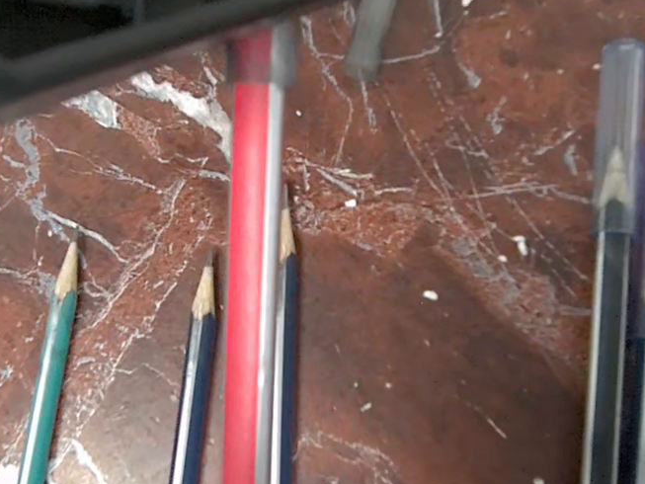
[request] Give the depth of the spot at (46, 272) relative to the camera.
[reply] about 188 mm
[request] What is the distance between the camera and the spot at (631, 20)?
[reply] about 185 mm
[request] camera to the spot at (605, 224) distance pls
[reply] about 170 mm
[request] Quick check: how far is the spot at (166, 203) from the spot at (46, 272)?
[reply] about 40 mm
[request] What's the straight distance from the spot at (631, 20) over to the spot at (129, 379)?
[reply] about 162 mm
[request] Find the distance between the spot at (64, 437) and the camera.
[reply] about 181 mm
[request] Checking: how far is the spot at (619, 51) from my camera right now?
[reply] about 178 mm
